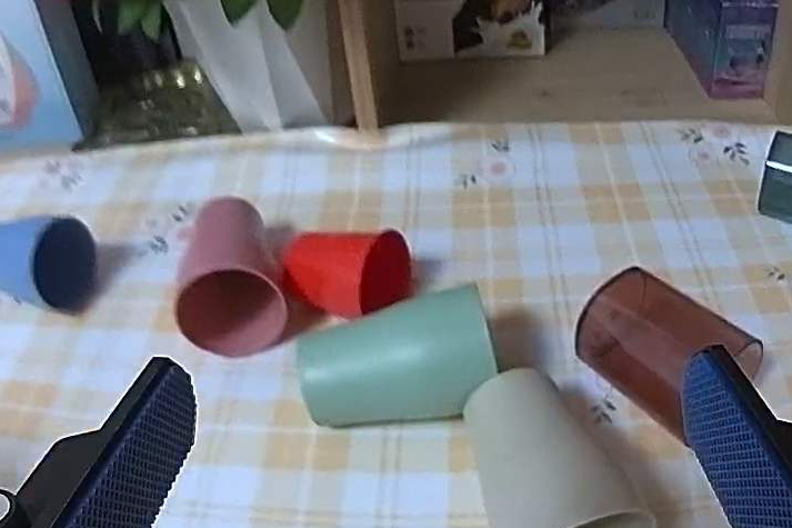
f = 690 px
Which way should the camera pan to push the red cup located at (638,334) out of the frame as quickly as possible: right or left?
left
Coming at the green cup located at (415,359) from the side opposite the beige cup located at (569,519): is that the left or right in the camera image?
left
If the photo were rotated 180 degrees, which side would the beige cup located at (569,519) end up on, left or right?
left
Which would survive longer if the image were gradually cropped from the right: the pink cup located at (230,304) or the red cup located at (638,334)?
the pink cup
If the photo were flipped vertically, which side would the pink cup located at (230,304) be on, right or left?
left
